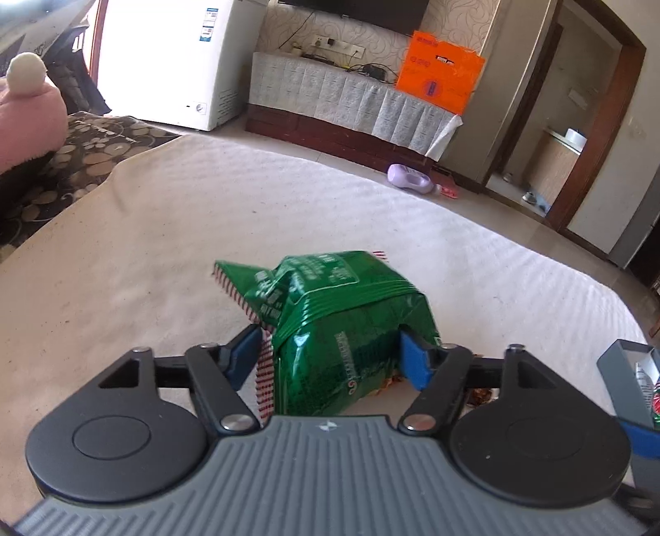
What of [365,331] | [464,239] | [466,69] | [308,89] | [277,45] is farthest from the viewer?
[277,45]

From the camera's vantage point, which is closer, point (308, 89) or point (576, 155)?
point (308, 89)

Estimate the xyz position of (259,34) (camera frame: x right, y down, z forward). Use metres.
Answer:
(-0.462, -1.439, 1.574)

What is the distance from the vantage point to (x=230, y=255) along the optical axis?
0.23m

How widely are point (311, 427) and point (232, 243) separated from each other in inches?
8.04

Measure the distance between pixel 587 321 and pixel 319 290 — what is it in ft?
1.38

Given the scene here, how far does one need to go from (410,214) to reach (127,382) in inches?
14.00

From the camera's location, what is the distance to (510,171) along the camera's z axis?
315.7 cm

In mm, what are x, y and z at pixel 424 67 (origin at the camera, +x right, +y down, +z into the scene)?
(498, -1016, 1369)

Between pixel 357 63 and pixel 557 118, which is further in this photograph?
pixel 557 118

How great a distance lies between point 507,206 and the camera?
87.14 inches

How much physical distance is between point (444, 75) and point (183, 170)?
1570 mm

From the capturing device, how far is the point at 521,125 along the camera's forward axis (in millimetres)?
2819

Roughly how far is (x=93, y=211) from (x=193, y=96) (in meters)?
1.54

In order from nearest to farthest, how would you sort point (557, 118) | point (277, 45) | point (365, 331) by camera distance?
point (365, 331), point (277, 45), point (557, 118)

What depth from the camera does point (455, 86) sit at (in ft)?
4.54

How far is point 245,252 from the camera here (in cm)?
24.1

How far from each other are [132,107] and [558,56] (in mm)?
4144

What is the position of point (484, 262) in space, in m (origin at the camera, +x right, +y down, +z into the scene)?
(0.187, 0.007, 0.343)

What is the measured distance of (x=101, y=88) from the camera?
135.4cm

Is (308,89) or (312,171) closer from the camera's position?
(312,171)

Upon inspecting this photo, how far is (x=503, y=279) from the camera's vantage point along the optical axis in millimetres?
325

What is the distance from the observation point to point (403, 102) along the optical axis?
148.5cm
